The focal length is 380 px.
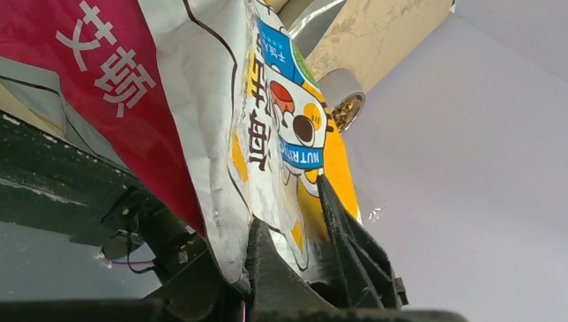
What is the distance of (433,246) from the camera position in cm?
77.6

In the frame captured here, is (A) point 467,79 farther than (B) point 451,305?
Yes

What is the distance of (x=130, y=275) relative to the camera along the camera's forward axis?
2.261 feet

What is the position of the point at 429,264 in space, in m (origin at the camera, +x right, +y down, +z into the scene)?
(0.292, 0.207, 0.767)

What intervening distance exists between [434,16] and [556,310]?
2.064 ft

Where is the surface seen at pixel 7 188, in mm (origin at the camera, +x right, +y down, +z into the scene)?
(-283, 28, 372)

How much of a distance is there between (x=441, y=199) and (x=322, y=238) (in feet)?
2.127

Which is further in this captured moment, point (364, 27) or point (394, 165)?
point (394, 165)

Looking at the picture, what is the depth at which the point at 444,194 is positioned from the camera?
31.65 inches

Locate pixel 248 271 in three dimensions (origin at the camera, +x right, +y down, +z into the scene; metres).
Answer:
(-0.009, 0.028, 0.095)

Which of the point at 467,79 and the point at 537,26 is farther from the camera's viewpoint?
the point at 467,79

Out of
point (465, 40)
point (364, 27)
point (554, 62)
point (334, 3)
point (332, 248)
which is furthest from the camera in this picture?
point (465, 40)

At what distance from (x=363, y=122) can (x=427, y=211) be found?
244mm

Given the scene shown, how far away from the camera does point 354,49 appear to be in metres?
0.697

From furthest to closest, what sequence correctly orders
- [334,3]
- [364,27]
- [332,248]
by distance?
[364,27]
[334,3]
[332,248]

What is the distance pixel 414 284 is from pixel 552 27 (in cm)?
56.8

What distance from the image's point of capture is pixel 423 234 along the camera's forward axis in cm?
78.7

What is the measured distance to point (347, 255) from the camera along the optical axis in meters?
0.219

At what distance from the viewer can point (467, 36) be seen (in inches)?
35.77

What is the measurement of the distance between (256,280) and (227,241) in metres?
0.015

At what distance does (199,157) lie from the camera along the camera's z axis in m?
0.101

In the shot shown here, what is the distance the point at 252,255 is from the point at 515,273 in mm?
793

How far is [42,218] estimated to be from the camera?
1.434 feet
